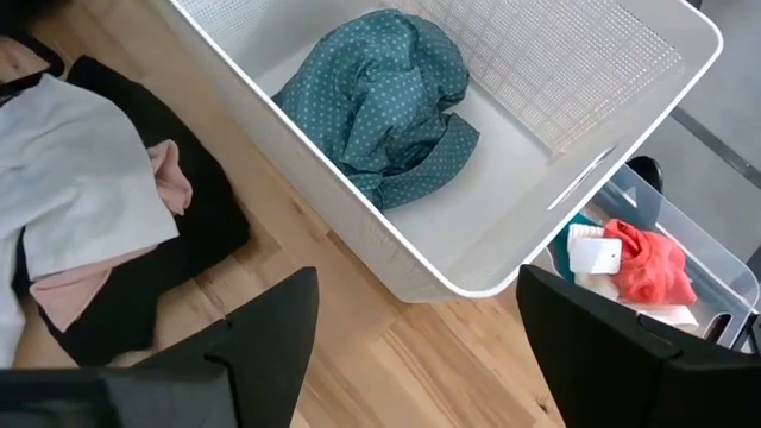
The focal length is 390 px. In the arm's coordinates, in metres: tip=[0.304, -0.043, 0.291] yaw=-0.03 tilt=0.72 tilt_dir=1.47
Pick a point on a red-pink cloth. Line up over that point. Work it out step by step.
Red-pink cloth: at (651, 279)
Going straight down, the gripper lands at: (381, 335)
Offset right in the image ≈ 0.259 m
Offset up in the image ≈ 0.048 m
Image right, in the arm's axes = (cos(yaw), sin(yaw)) = (cos(-0.03), sin(-0.03)) = (1.000, -0.030)
Image up, in the arm's axes = (-sin(yaw), cos(yaw)) = (0.030, 1.000)
Move = offset right · image right + offset up · image up = 0.259 · (1.000, -0.030) + 0.048 · (0.030, 1.000) = (0.260, 0.040) m
New position = tip + move = (0.304, -0.043) + (0.260, 0.040) = (0.564, -0.003) m
Length of the move = √(0.260² + 0.040²) = 0.263 m
Lined up to begin with (within 0.02 m)? 0.263 ≥ 0.02, so no
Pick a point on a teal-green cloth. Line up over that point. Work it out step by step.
Teal-green cloth: at (373, 87)
Going straight down, the gripper lands at: (381, 335)
Offset right in the image ≈ -0.014 m
Offset up in the image ≈ 0.201 m
Image right, in the arm's axes = (cos(yaw), sin(yaw)) = (cos(-0.03), sin(-0.03)) = (1.000, -0.030)
Image up, in the arm's axes = (-sin(yaw), cos(yaw)) = (0.030, 1.000)
Move = offset right · image right + offset up · image up = -0.014 · (1.000, -0.030) + 0.201 · (0.030, 1.000) = (-0.008, 0.201) m
New position = tip + move = (0.304, -0.043) + (-0.008, 0.201) = (0.296, 0.158) m
Length of the move = √((-0.008)² + 0.201²) = 0.201 m
Lined up to begin with (within 0.02 m)? 0.201 ≥ 0.02, so no
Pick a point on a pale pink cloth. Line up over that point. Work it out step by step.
Pale pink cloth: at (64, 290)
Going straight down, the gripper lands at: (381, 335)
Offset right in the image ≈ -0.274 m
Offset up in the image ≈ 0.029 m
Image right, in the arm's axes = (cos(yaw), sin(yaw)) = (cos(-0.03), sin(-0.03)) = (1.000, -0.030)
Image up, in the arm's axes = (-sin(yaw), cos(yaw)) = (0.030, 1.000)
Move = offset right · image right + offset up · image up = -0.274 · (1.000, -0.030) + 0.029 · (0.030, 1.000) = (-0.273, 0.037) m
New position = tip + move = (0.304, -0.043) + (-0.273, 0.037) = (0.031, -0.006) m
Length of the move = √((-0.273)² + 0.037²) = 0.275 m
Lined up to begin with (within 0.02 m)? 0.275 ≥ 0.02, so no
